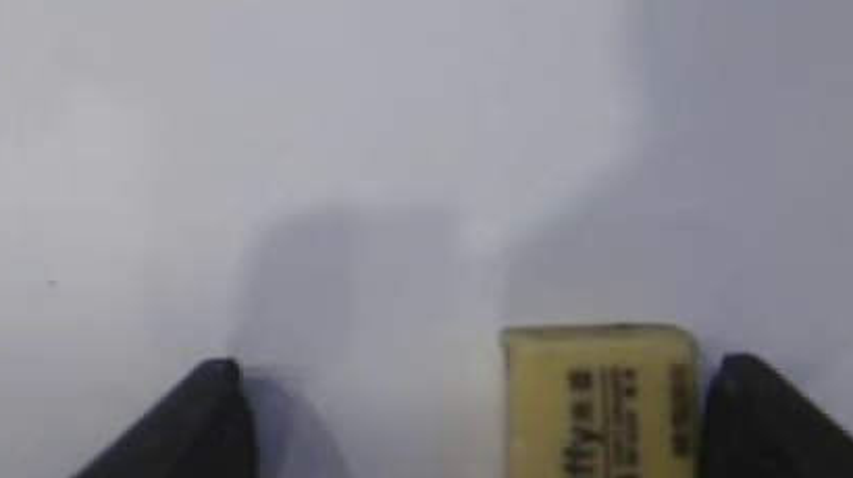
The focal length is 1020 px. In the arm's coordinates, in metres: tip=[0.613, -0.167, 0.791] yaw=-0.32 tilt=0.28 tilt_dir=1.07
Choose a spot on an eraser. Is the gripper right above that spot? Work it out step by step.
Eraser: at (602, 470)
Where the gripper would land: (468, 375)
Offset right in the image ~ 0.014 m
Offset up in the image ~ -0.007 m
Image right, in the arm's axes = (cos(yaw), sin(yaw)) = (cos(-0.32), sin(-0.32)) = (0.949, -0.315)
Image up, in the arm's axes = (-sin(yaw), cos(yaw)) = (0.315, 0.949)
Move = offset right * image right + offset up * image up = 0.014 * (0.949, -0.315) + (-0.007) * (0.315, 0.949) = (0.011, -0.011) m
Goal = tip + move = (0.613, -0.167) + (0.011, -0.011) = (0.624, -0.178) m
Distance to move = sqrt(0.011**2 + (-0.011)**2) = 0.016 m
Lined up (within 0.02 m)? 0.016 < 0.02, so yes
